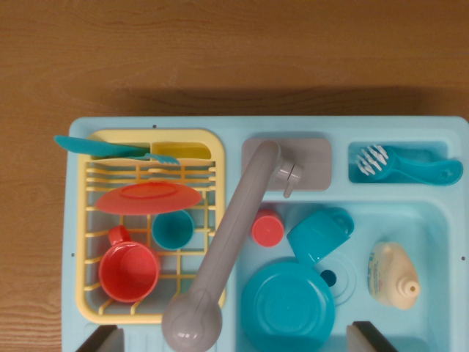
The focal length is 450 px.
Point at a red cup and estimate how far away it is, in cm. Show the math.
Pixel: (129, 267)
Endpoints: (120, 300), (137, 243)
Size in pixels = √((137 − 120)² + (300 − 243)²) = 59 px
Physical size ≈ 5.8 cm
Depth = focal length × physical size ÷ size in pixels = 450 × 5.8 ÷ 59 = 44.2 cm
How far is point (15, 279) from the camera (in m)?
0.535
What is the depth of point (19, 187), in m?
0.542
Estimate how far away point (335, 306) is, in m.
0.482
